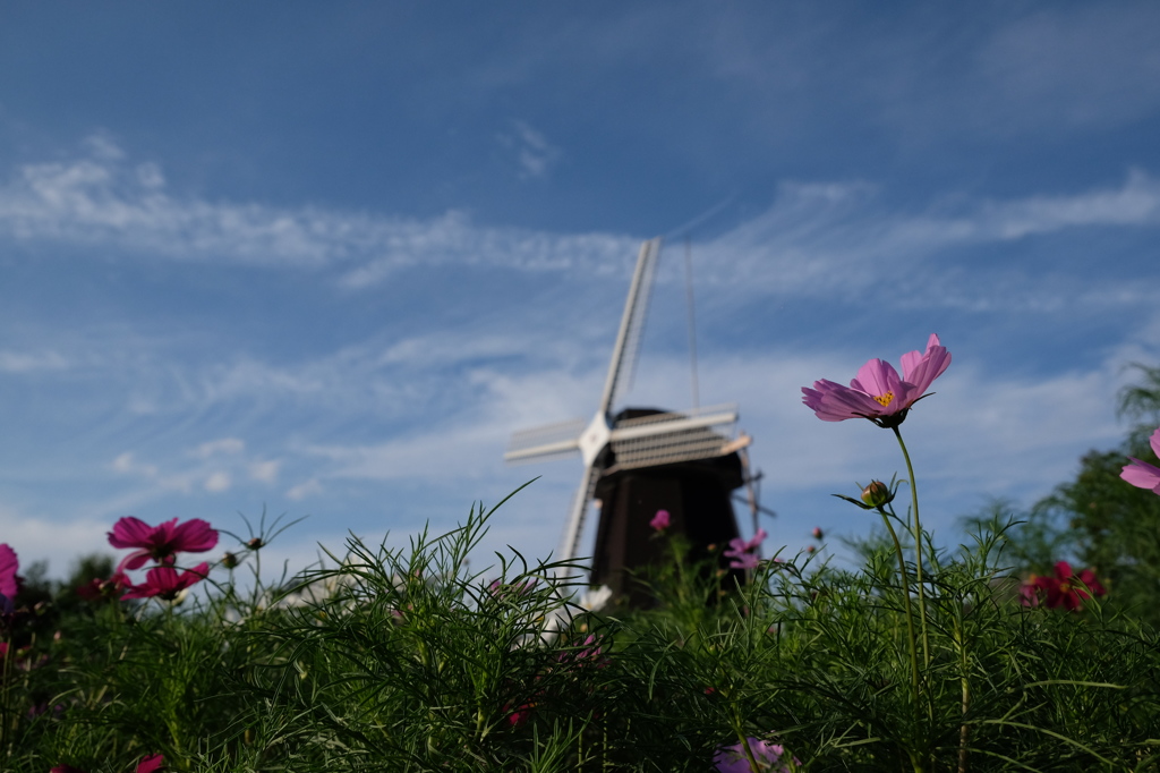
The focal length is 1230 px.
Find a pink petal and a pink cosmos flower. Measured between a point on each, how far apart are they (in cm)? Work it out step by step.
Pink petal: at (838, 401), depth: about 59.8 cm
Pink cosmos flower: at (879, 388), depth: about 61.3 cm
Difference across the image: about 2.4 cm
Depth difference = 61.3 - 59.8 = 1.5 cm
Distance = sqrt(difference across the image^2 + depth difference^2) = sqrt(2.4^2 + 1.5^2) = 2.8 cm
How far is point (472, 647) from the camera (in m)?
0.615
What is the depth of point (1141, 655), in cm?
69.8
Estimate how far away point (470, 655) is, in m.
0.614
